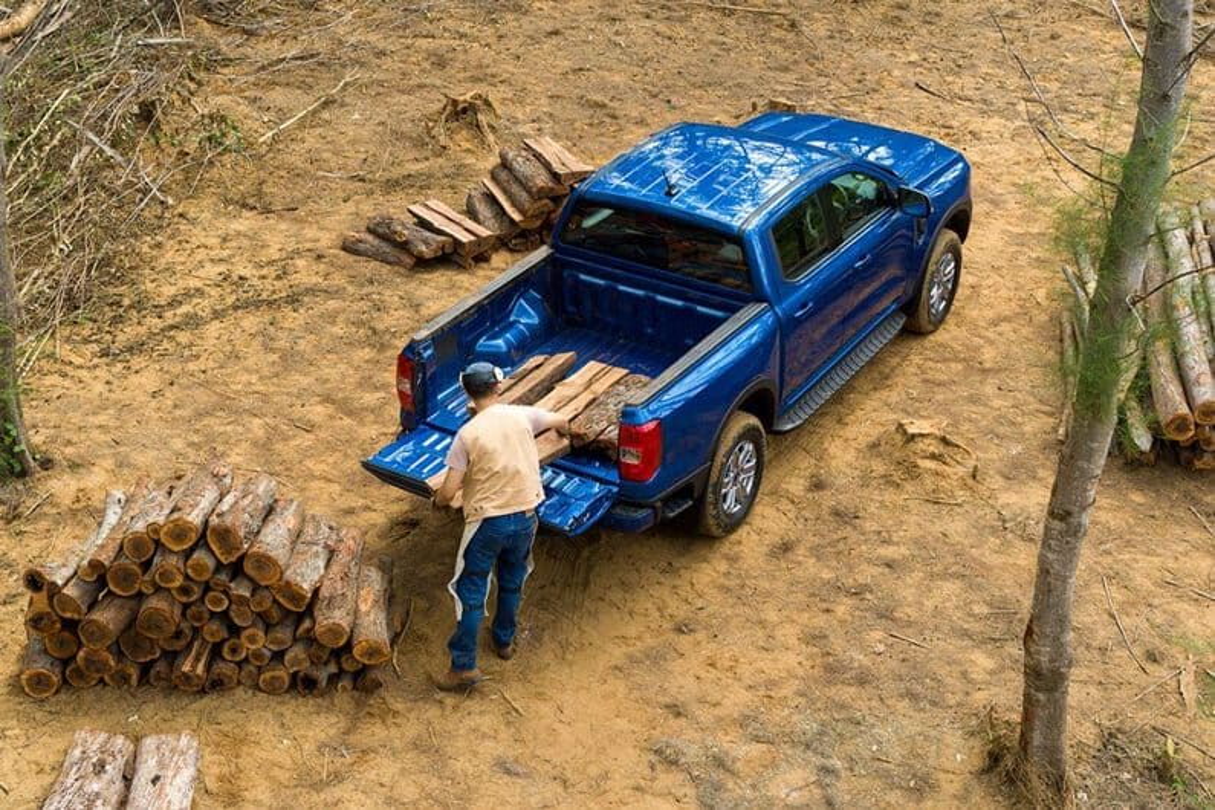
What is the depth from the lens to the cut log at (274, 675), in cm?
700.8
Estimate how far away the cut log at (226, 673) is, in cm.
700.8
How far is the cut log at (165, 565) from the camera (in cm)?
669.9
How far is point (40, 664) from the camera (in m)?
6.941
